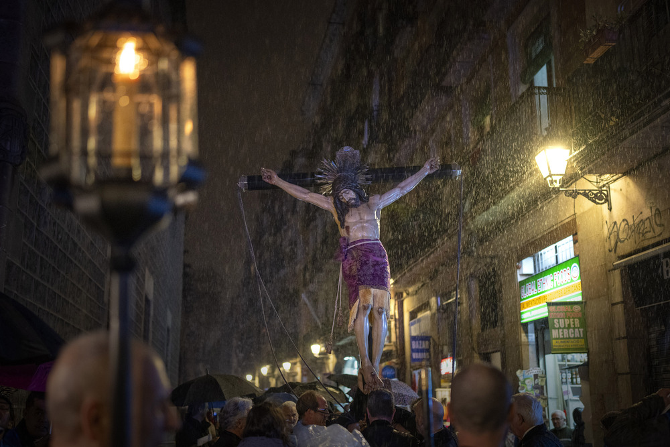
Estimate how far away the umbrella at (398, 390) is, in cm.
665.2
